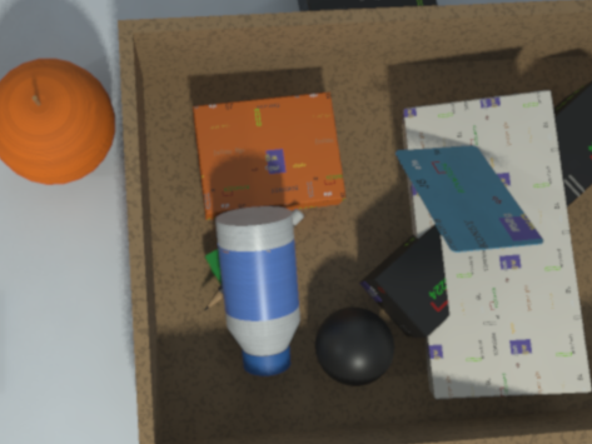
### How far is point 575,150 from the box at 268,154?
Roughly 19.4 centimetres

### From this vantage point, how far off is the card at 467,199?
Roughly 39.2 centimetres

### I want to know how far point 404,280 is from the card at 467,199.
Roughly 6.3 centimetres

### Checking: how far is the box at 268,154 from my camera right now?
Roughly 43.6 centimetres

